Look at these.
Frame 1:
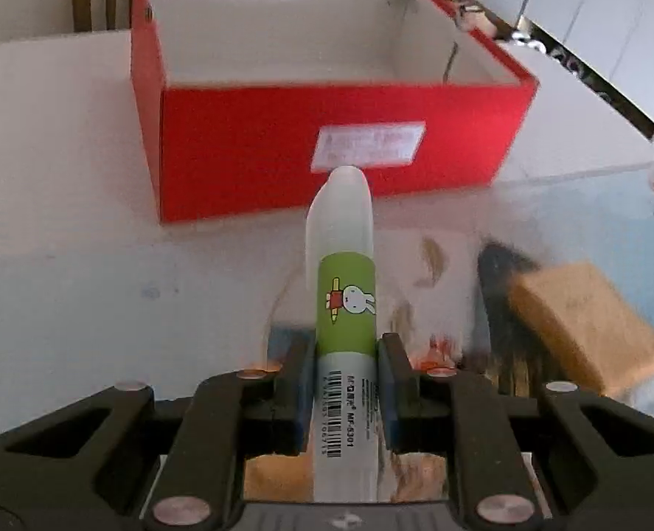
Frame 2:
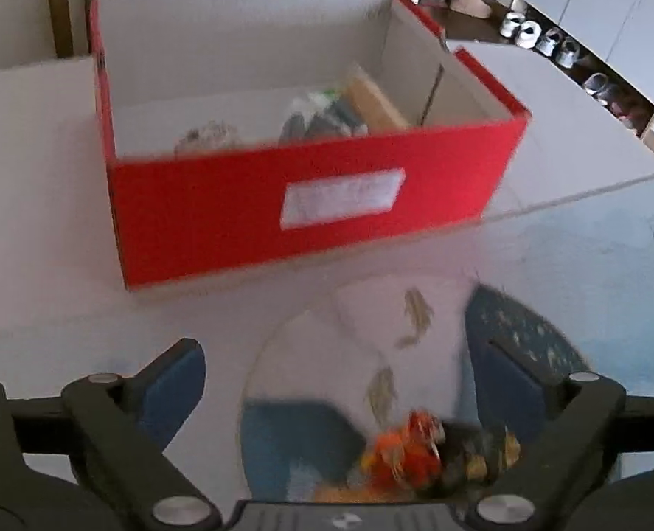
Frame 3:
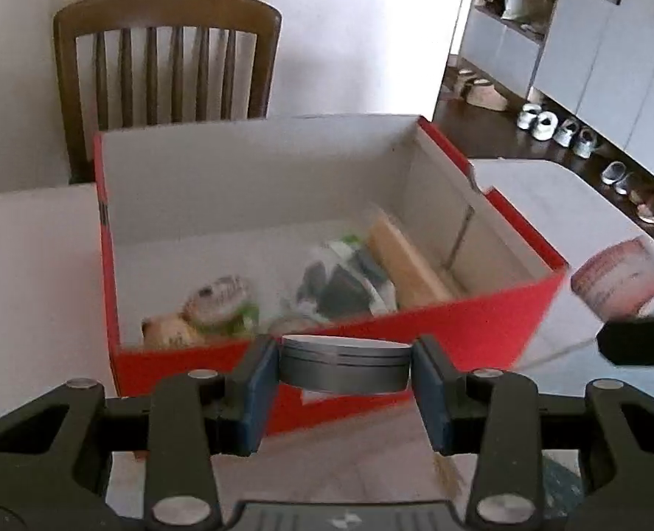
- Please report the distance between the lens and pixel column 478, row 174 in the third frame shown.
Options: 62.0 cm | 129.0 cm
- 62.0 cm
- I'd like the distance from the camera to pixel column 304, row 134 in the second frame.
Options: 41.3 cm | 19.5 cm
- 41.3 cm
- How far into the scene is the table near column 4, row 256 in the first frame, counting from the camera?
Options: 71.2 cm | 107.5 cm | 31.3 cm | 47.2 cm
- 31.3 cm
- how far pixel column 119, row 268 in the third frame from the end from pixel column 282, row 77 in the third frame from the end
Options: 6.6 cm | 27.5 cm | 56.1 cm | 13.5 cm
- 27.5 cm
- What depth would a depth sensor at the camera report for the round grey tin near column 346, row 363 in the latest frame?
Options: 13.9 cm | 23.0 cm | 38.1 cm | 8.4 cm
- 13.9 cm
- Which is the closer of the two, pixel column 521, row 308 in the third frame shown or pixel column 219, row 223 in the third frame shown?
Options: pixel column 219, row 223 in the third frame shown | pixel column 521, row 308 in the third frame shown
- pixel column 521, row 308 in the third frame shown
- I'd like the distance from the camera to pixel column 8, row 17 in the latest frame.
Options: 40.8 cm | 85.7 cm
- 85.7 cm
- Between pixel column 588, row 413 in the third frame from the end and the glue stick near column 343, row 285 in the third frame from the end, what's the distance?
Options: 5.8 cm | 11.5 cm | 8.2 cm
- 8.2 cm
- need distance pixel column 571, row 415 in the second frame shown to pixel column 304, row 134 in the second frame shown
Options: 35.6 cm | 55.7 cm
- 35.6 cm
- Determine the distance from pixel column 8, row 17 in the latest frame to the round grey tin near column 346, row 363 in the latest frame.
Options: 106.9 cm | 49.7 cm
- 106.9 cm
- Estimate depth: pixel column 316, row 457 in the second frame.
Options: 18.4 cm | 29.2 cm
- 29.2 cm
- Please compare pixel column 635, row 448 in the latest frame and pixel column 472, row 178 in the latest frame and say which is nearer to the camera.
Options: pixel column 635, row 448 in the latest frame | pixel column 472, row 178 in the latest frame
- pixel column 635, row 448 in the latest frame
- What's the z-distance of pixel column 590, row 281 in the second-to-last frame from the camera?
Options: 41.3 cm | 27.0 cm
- 41.3 cm
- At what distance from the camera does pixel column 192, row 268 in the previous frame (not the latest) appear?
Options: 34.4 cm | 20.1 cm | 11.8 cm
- 34.4 cm
